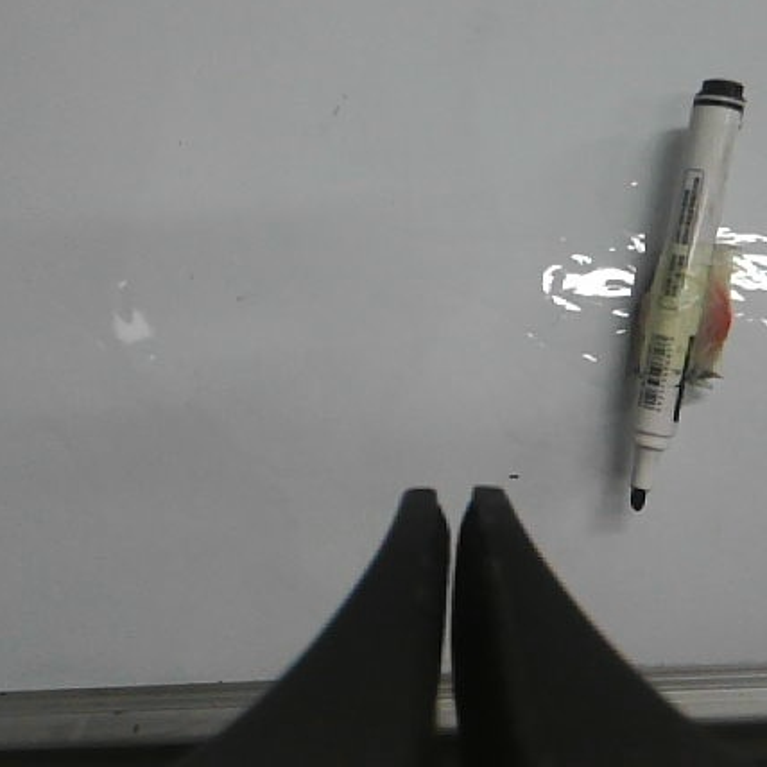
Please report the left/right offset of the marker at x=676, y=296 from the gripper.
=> right by 7.1 cm
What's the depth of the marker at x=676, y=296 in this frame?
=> 27.2 cm
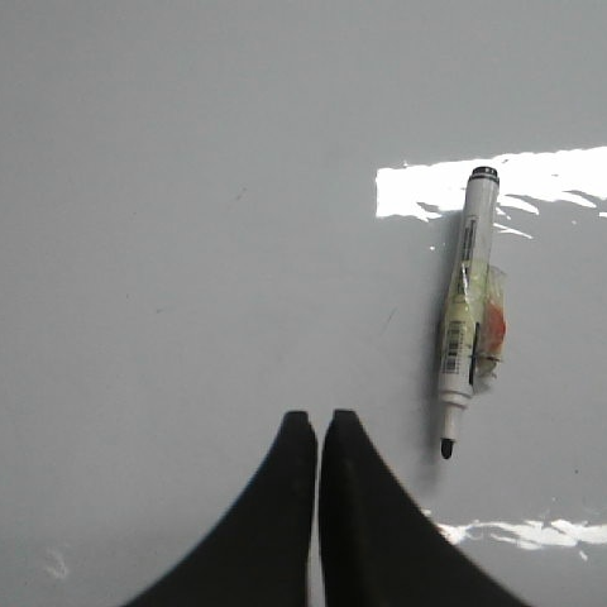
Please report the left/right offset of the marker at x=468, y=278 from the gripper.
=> right by 7.0 cm
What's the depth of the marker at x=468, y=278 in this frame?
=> 28.2 cm
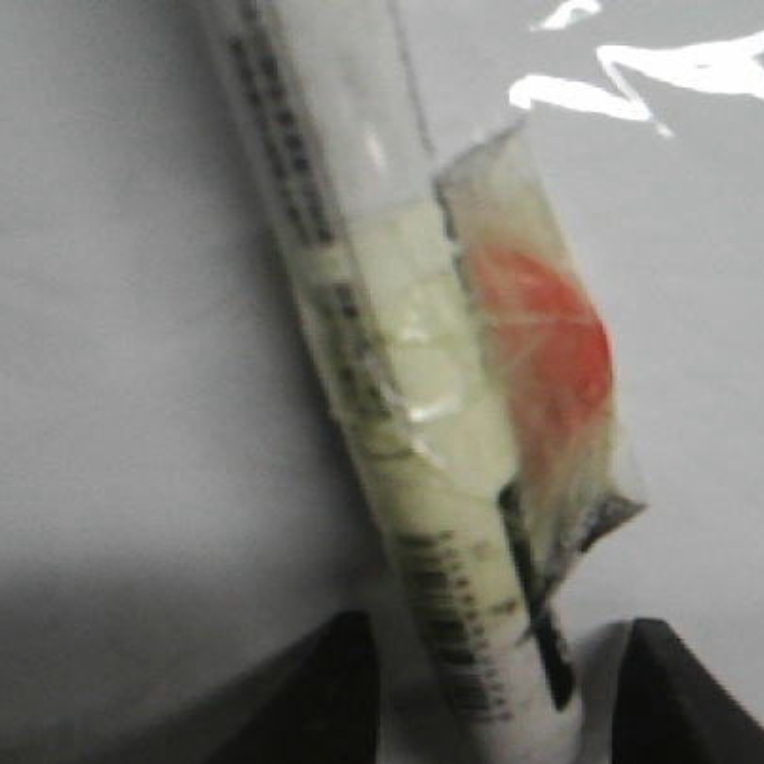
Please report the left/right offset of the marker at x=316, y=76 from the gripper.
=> left by 1.4 cm
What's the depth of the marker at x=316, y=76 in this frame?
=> 7.3 cm
